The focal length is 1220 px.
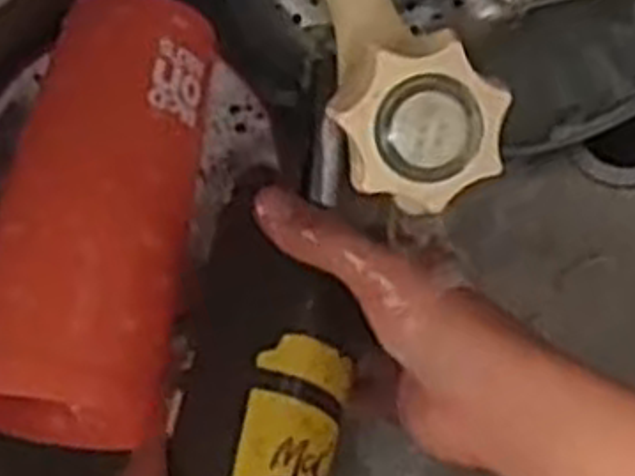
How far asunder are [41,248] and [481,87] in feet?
0.725

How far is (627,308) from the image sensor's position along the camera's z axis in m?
0.599

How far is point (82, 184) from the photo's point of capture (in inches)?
19.64

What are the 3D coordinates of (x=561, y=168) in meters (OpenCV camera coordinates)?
(0.124, -0.035, 0.610)

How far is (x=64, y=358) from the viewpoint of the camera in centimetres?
47.0

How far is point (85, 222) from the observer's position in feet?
1.617

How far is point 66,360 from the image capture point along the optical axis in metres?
0.470

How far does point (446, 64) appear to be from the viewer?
32.8cm

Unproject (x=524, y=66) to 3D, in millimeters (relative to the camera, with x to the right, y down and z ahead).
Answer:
(105, -87, 605)

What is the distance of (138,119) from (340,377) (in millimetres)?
137

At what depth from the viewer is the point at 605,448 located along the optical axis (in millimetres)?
409

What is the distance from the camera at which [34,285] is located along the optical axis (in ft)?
1.569

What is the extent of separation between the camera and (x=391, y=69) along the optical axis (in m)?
0.329

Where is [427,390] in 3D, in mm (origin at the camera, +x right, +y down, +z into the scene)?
(41, 56, 456)
